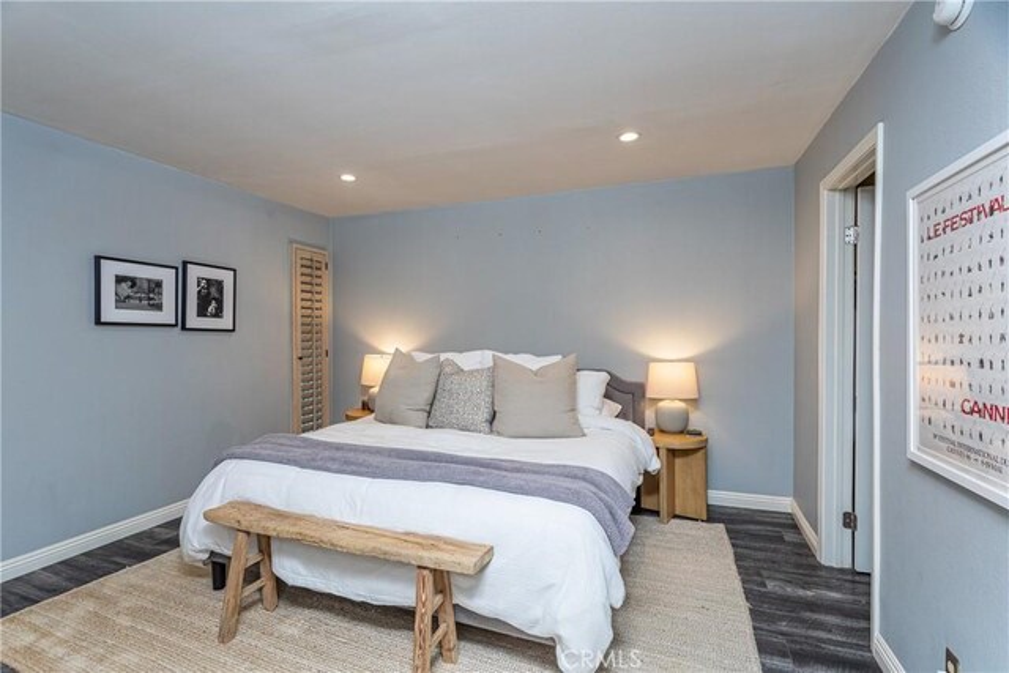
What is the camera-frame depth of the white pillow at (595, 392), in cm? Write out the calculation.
Edge pixels: (593, 370), (593, 415)
True size across the line of sight ≈ 31.4 cm
Size in the image = 415 - 370 = 45 px
Focal length ≈ 480 px
Distance from the camera = focal length · true size / size in the image = 480 · 31.4 / 45 = 334.9 cm
